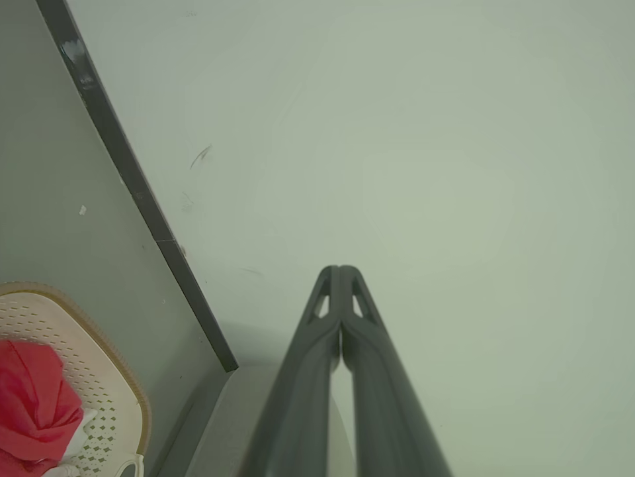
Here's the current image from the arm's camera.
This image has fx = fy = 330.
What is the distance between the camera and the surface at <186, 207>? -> Estimated at 634 mm.
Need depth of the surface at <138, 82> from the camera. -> Roughly 520 mm.
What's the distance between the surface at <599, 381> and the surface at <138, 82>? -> Estimated: 1102 mm.
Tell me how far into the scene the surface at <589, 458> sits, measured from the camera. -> That's 837 mm.
